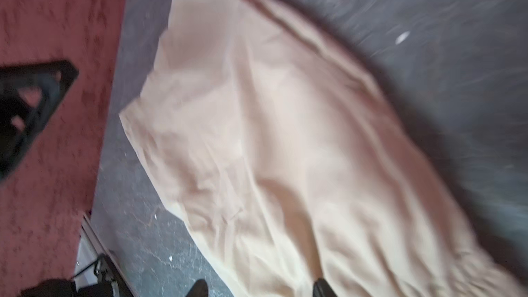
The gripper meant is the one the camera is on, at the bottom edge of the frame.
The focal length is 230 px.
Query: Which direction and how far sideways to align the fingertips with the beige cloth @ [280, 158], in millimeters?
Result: Right 26 millimeters.
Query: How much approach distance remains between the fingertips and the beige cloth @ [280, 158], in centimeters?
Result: 14.5 centimeters.
